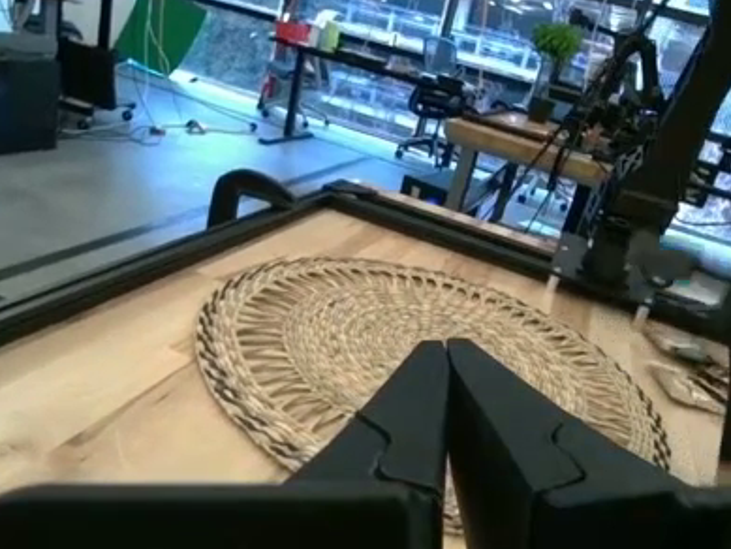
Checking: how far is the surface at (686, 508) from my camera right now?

0.03 m

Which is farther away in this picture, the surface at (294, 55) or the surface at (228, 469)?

The surface at (294, 55)

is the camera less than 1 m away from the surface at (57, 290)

Yes

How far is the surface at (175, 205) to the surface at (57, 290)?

2.72 m

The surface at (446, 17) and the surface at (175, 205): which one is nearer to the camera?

The surface at (175, 205)

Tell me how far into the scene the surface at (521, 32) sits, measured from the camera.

3.95 m

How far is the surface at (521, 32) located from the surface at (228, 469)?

4.15 m

